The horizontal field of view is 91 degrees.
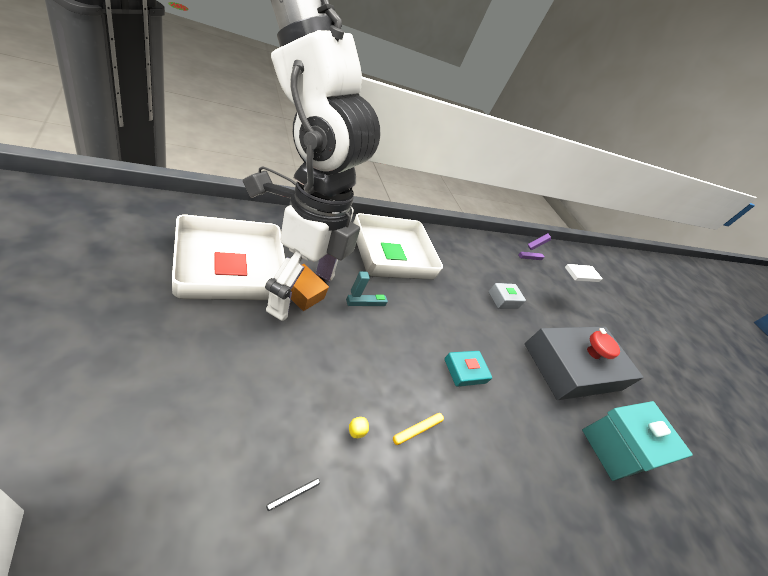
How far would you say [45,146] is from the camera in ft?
5.633

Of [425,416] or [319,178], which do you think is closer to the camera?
[319,178]

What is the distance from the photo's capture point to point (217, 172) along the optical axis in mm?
2040

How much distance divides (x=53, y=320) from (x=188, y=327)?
0.394 feet

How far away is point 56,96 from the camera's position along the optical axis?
1.968 meters

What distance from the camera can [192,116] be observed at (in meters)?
2.302

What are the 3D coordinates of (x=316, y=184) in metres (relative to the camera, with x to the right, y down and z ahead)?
(-0.067, -0.103, 0.378)

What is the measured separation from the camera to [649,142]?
276.6cm

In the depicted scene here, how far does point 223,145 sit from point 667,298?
2.257m

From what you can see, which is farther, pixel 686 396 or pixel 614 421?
pixel 686 396

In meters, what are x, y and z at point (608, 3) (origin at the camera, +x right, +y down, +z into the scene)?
(1.823, -2.310, 3.076)

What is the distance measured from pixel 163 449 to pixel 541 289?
0.666 m

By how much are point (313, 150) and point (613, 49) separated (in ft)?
12.254

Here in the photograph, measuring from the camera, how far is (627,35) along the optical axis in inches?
115.42

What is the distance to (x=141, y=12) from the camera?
85.7 cm

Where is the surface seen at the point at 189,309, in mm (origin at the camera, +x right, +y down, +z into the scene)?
(-225, 25, 438)

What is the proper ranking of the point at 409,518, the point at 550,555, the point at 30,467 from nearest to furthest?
the point at 30,467 → the point at 409,518 → the point at 550,555

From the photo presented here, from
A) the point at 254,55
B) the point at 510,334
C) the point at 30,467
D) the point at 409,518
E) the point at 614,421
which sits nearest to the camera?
the point at 30,467

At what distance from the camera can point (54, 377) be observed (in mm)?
344

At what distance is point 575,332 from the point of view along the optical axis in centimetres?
61.3

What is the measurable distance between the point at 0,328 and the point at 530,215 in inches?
129.31

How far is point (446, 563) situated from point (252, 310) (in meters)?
0.341

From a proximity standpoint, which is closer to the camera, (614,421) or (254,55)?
(614,421)
